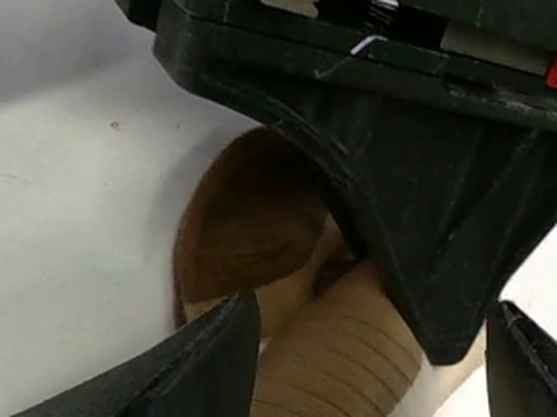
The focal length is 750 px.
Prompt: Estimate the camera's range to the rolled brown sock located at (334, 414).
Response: ~6.5in

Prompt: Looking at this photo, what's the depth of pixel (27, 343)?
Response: ~7.1in

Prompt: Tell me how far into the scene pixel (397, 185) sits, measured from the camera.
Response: ~6.2in

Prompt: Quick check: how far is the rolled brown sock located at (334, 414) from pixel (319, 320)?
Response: ~1.1in

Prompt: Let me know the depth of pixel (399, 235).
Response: ~6.5in

